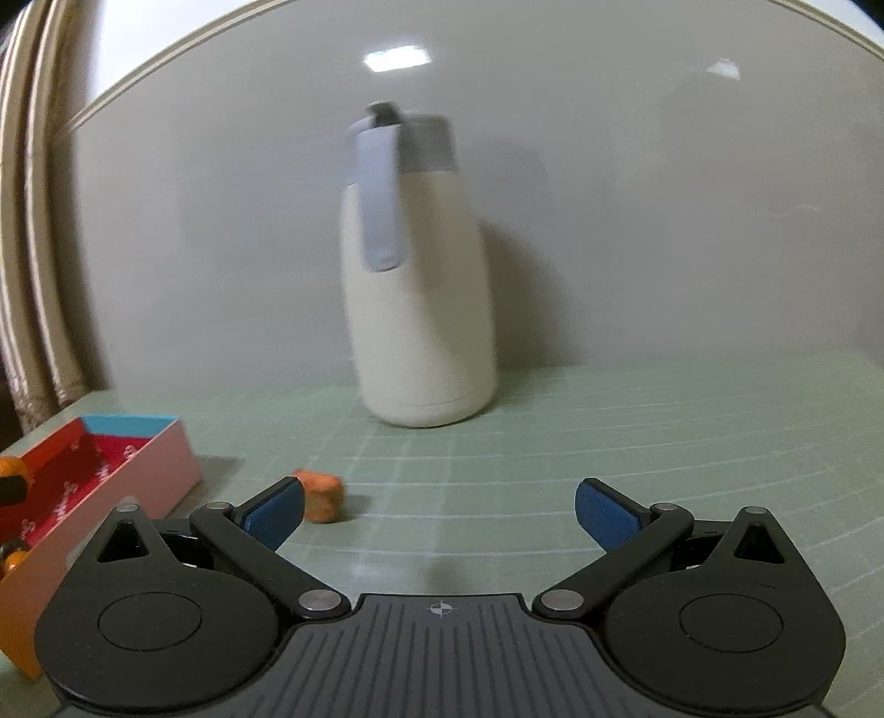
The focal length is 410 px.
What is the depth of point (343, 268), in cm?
33.6
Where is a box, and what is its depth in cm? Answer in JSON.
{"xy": [99, 462], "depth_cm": 31.4}
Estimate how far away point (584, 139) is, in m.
0.37
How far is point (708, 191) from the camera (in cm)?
36.4
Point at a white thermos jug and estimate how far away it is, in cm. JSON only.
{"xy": [419, 263], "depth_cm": 29.5}
